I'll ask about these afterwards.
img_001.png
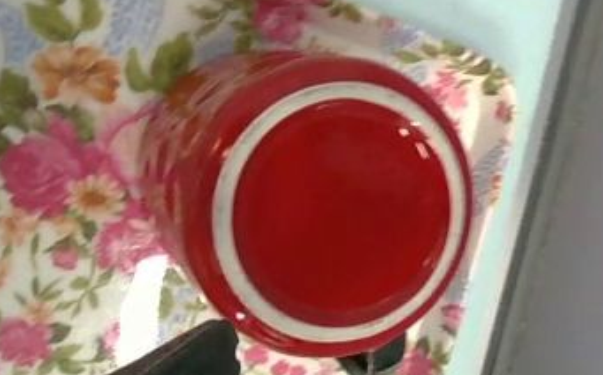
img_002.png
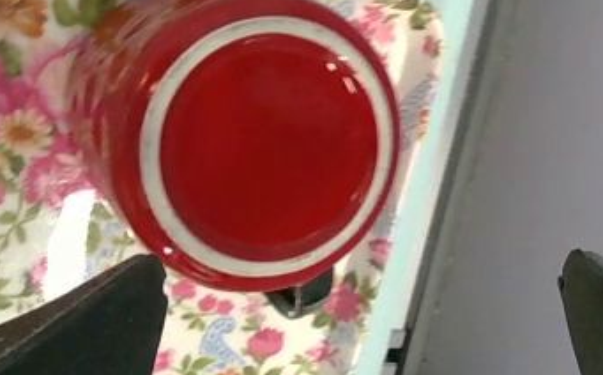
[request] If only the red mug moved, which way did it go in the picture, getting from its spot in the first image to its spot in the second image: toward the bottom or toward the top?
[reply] Toward the top
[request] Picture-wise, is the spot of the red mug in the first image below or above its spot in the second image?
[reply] Below
